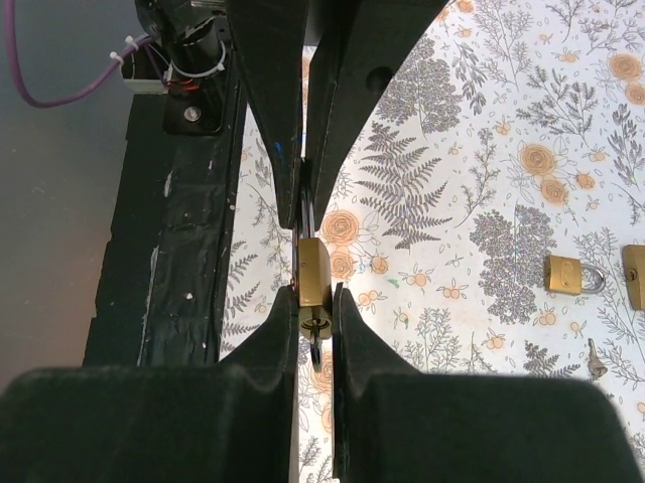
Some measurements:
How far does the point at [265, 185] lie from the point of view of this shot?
17.1 inches
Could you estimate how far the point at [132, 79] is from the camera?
18.9 inches
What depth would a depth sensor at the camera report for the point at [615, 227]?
16.4 inches
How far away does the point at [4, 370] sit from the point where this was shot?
15.0 inches
